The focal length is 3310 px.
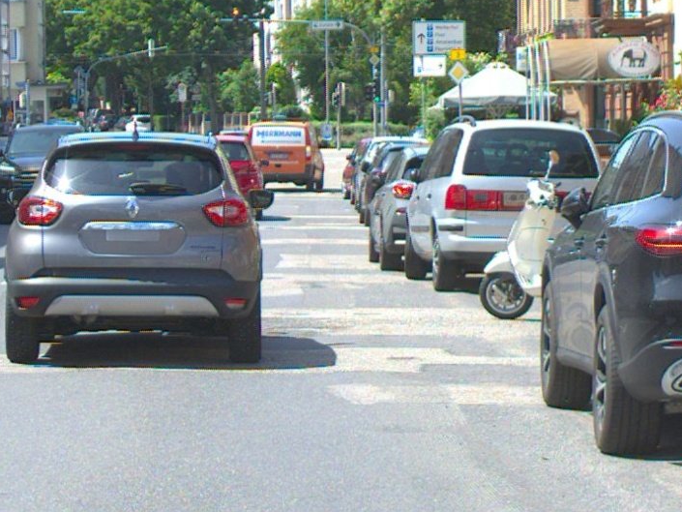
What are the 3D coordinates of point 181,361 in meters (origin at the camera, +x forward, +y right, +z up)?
(22.62, -1.09, -0.72)

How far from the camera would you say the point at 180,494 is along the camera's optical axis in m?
14.5

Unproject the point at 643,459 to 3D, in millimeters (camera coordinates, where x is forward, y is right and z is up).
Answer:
(15882, 1437, -960)

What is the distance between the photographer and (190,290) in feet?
70.6

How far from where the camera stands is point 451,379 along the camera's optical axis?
839 inches

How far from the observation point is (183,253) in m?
21.6

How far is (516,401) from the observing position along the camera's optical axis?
63.7ft

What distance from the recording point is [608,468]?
51.4ft

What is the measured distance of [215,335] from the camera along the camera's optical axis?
73.4ft

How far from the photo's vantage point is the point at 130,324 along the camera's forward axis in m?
21.8

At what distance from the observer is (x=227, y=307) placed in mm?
21507
